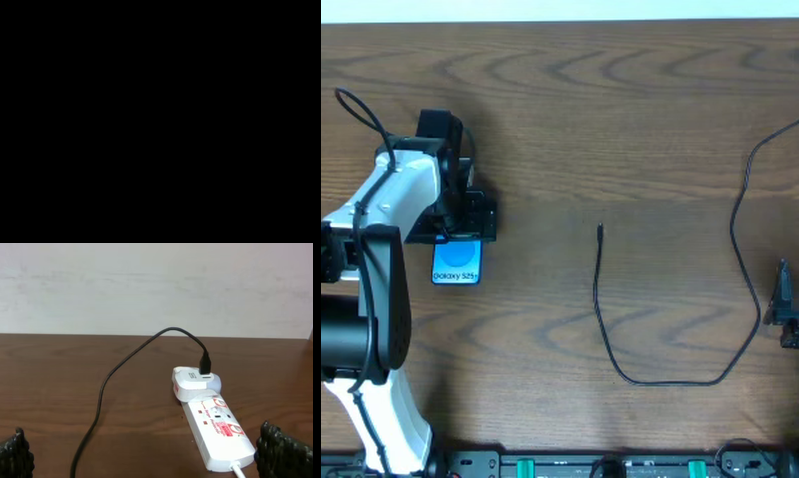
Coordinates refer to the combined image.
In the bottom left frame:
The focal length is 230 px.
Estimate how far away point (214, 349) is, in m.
0.566
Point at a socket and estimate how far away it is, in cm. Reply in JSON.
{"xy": [215, 428], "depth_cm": 29.6}
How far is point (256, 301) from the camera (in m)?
0.598
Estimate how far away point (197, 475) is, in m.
0.268
